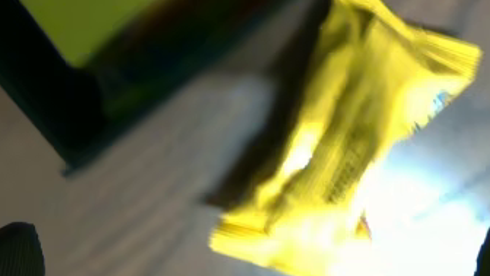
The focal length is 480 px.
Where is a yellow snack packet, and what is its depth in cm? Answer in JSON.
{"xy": [355, 140], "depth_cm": 16.8}
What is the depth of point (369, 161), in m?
0.165
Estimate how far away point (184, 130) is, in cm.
20.7
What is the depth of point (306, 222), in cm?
17.2
